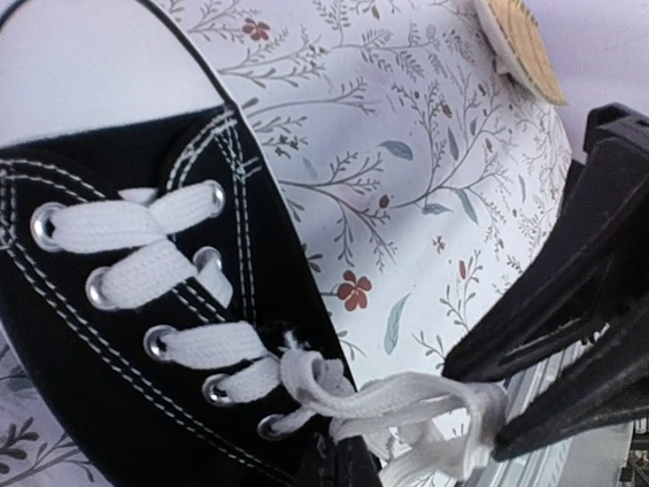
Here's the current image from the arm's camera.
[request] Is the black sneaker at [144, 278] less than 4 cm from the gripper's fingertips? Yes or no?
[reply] no
